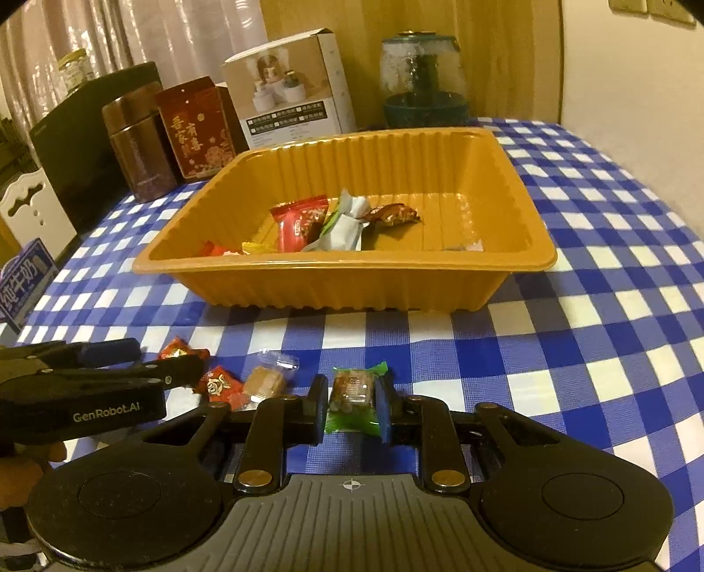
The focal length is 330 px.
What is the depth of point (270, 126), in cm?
38.6
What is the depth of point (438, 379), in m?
0.18
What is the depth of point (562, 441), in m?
0.06
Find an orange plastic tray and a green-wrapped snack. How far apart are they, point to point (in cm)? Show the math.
Orange plastic tray: pixel (467, 193), depth: about 30.1 cm
Green-wrapped snack: pixel (350, 412), depth: about 13.2 cm
Difference in the image plane: about 19.3 cm
Depth difference = 30.1 - 13.2 = 16.9 cm
Straight-line distance = sqrt(difference in the image plane^2 + depth difference^2) = sqrt(19.3^2 + 16.9^2) = 25.7 cm
